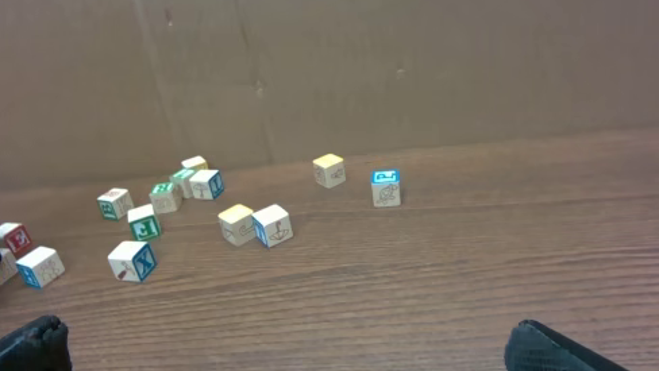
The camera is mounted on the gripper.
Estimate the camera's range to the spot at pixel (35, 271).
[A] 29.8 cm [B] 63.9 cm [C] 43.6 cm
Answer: [C] 43.6 cm
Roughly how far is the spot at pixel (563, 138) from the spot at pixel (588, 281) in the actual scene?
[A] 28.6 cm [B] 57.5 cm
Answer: [A] 28.6 cm
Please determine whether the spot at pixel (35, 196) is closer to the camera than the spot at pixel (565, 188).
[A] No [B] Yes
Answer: [A] No
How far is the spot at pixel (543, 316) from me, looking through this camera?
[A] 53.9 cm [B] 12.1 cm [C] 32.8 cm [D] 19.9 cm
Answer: [C] 32.8 cm
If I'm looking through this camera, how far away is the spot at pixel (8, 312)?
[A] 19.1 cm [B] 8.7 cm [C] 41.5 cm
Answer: [C] 41.5 cm
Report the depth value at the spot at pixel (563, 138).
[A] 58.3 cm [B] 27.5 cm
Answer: [A] 58.3 cm
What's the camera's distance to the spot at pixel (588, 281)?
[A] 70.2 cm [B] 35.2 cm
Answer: [B] 35.2 cm
